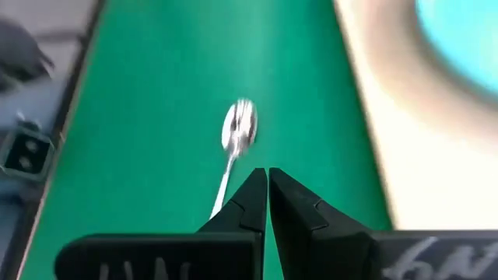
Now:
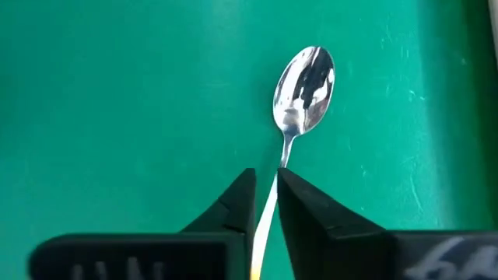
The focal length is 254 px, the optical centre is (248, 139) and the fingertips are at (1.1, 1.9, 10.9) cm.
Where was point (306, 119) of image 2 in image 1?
[240, 142]
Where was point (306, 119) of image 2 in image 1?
[241, 142]
